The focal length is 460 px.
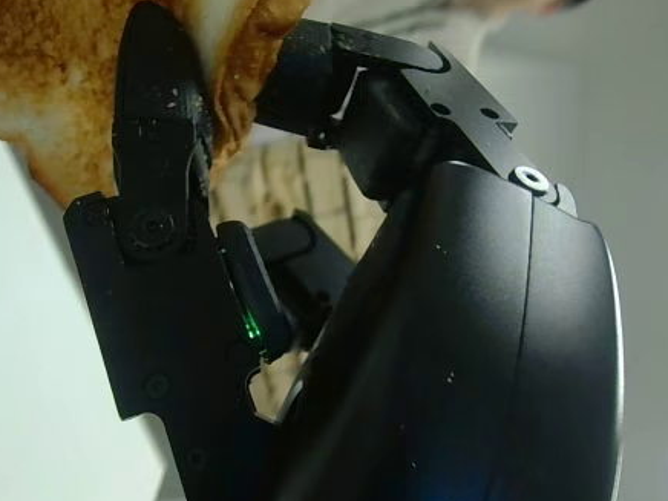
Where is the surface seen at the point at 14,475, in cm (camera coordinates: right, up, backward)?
(-28.3, -20.0, -37.5)

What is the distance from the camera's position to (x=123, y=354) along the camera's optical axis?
0.226 feet

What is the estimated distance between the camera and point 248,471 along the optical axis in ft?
0.220

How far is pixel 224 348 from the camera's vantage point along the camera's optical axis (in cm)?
7.2

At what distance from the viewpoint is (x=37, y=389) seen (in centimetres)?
43.2

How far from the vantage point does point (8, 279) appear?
0.411 meters

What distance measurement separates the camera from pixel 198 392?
0.227 feet

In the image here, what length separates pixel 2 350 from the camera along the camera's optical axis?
388 millimetres

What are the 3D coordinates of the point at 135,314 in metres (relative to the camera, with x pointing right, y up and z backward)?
(-0.032, -0.010, -0.071)

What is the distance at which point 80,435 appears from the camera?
1.637 feet

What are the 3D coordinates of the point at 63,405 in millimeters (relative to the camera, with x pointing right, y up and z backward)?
(-297, -170, -475)

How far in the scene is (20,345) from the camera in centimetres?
41.7
